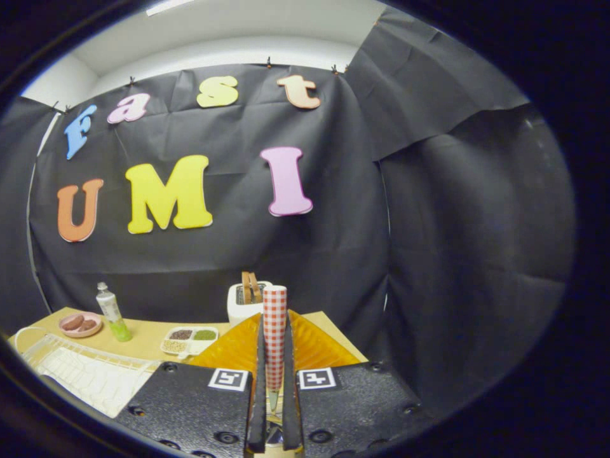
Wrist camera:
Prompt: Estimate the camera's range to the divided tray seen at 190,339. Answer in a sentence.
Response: The camera's distance to the divided tray seen at 190,339 comes out to 413 millimeters.

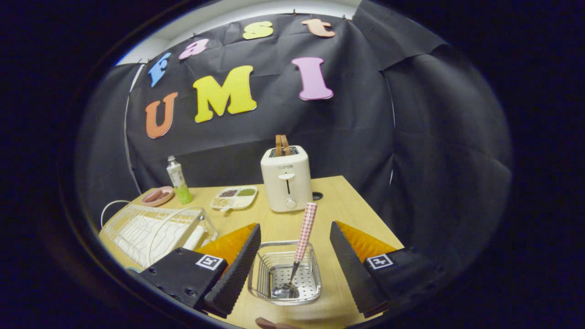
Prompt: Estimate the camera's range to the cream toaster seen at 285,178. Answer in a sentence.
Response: The camera's distance to the cream toaster seen at 285,178 comes out to 340 millimeters.

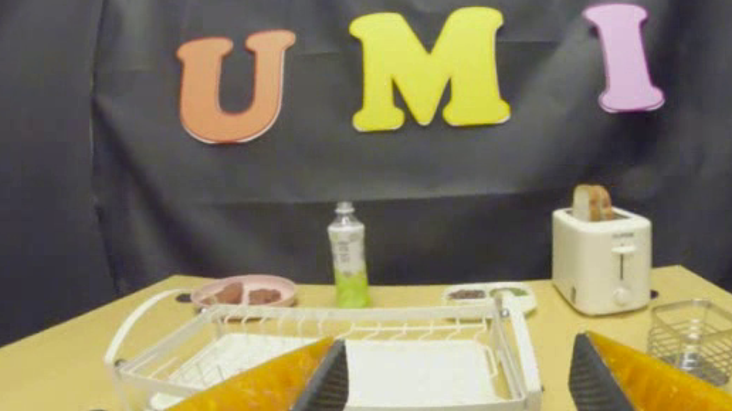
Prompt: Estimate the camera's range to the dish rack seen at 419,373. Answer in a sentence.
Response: The camera's distance to the dish rack seen at 419,373 comes out to 502 millimeters.

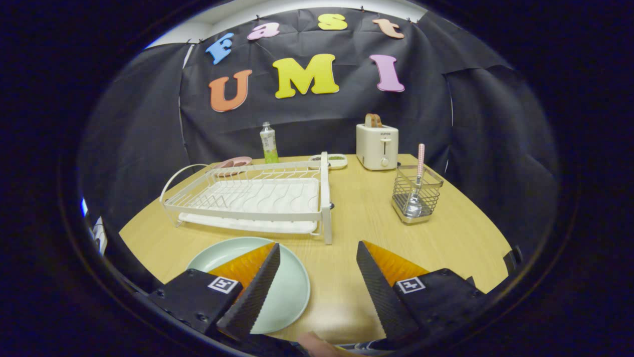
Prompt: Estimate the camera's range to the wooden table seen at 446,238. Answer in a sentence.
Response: The camera's distance to the wooden table seen at 446,238 comes out to 207 millimeters.

